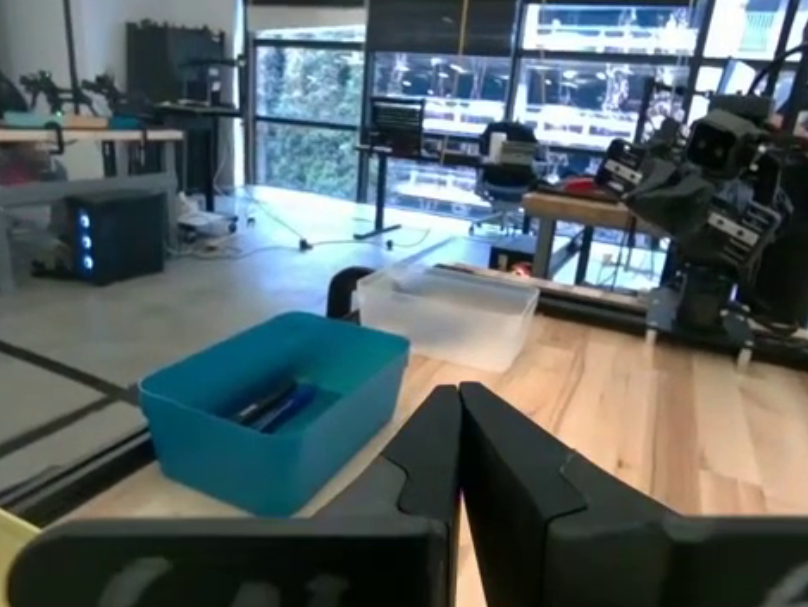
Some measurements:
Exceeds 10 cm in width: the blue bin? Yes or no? Yes.
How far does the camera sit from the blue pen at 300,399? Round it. 48 cm.
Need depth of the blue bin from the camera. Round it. 32 cm.
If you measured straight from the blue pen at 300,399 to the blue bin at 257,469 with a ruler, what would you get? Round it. 16 cm.
